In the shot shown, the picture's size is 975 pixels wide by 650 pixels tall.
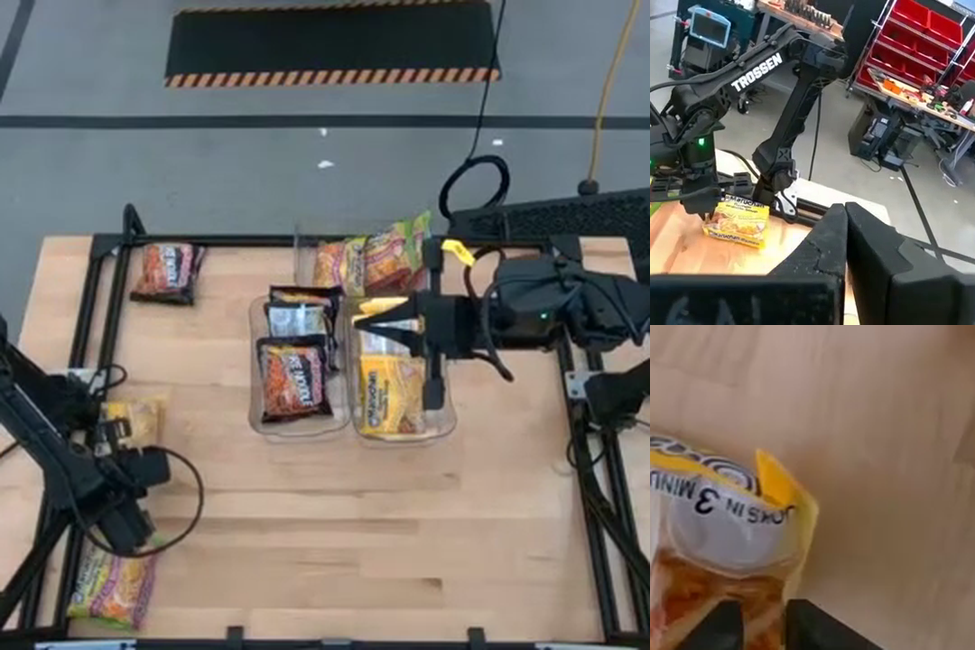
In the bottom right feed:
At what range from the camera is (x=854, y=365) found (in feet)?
0.381

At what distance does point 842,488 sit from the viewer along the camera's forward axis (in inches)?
4.73

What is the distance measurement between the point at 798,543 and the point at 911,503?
0.028 m

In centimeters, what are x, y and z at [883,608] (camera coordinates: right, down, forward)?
(1.6, 2.8, 12.4)

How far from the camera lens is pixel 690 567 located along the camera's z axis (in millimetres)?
101

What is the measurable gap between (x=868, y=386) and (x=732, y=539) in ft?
0.142

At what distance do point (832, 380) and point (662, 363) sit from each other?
0.126 ft

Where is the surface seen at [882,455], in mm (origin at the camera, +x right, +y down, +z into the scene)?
(14, -7, 118)

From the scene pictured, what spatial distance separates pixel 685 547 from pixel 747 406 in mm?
36

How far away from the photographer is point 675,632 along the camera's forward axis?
0.342 ft

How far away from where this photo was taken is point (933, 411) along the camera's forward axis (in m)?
0.116

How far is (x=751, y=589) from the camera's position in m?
0.105

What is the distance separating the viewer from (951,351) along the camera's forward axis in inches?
4.49

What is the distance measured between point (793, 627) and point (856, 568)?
1.28 inches

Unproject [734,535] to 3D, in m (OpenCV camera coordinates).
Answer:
(-0.015, 0.009, 0.101)

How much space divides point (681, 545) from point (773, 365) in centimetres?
4.4

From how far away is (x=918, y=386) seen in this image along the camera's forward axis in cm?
11.6

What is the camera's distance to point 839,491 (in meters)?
0.120
